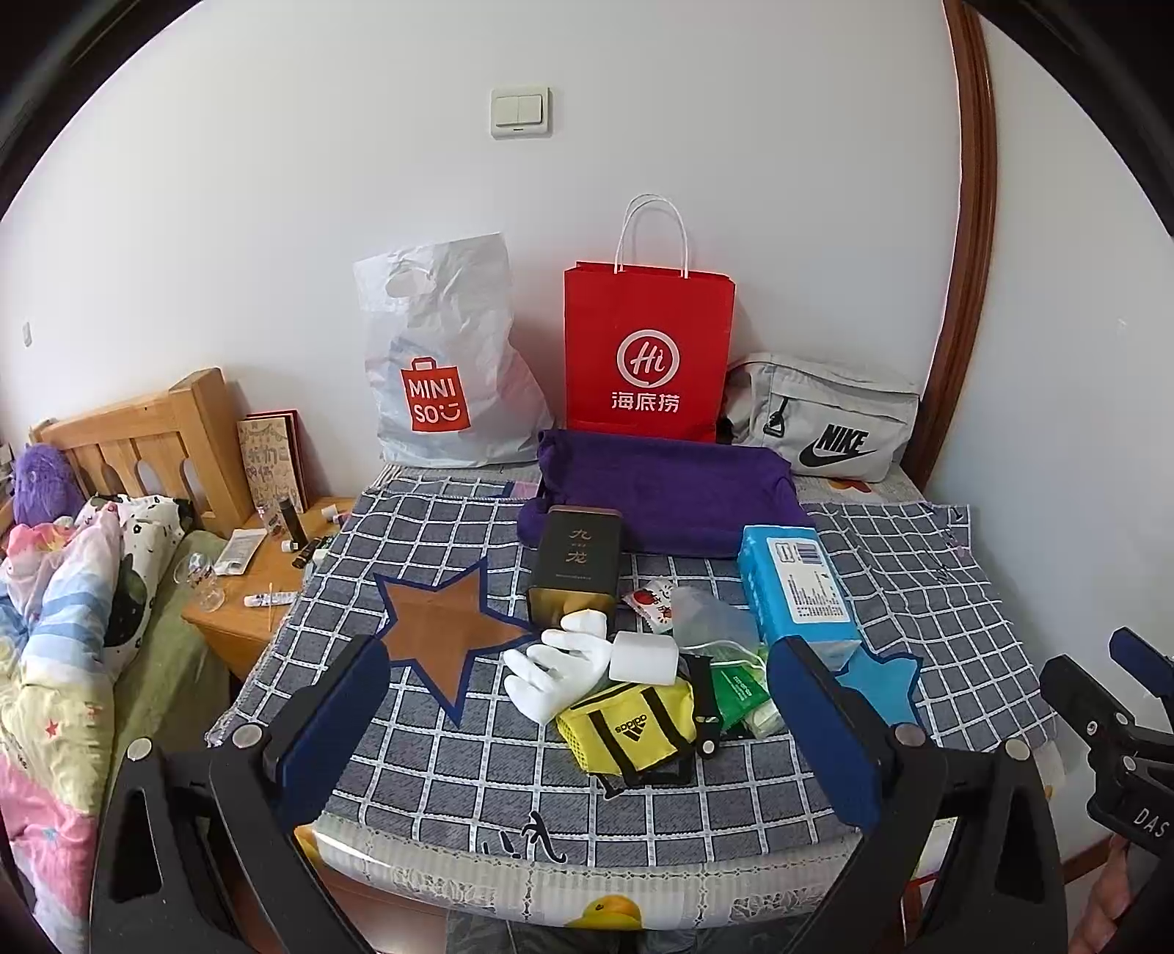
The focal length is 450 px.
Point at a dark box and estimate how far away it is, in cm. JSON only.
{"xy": [577, 574], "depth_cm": 39.9}
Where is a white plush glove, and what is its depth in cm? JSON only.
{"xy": [560, 667], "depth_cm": 35.5}
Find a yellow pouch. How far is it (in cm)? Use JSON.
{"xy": [621, 730], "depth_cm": 31.9}
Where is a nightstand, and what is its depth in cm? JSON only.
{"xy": [238, 630], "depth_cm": 58.0}
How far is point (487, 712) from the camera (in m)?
0.346
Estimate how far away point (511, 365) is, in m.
0.553
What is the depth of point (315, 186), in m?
0.515
